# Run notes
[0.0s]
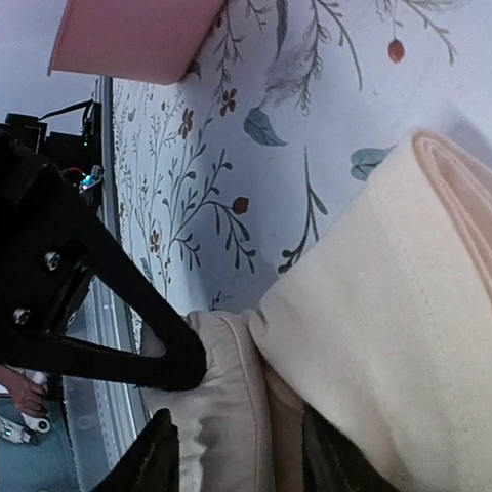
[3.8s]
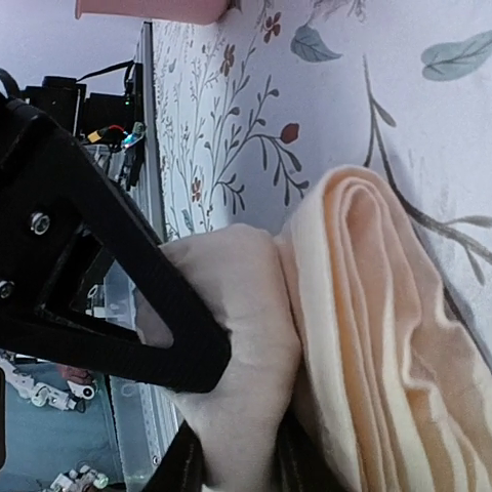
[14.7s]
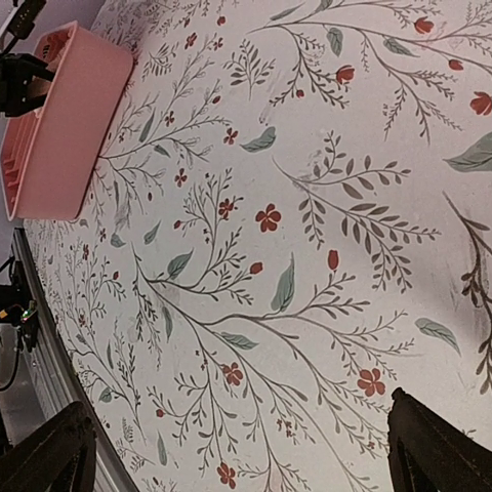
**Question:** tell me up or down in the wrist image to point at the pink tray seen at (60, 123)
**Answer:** up

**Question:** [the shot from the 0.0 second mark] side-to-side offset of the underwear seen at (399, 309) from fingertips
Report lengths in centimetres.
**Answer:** right: 3.4

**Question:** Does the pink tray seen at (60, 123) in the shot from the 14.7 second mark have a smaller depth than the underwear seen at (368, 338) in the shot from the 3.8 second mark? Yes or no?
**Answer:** no

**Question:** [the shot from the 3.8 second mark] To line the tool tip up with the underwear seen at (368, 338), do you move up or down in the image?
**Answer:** up

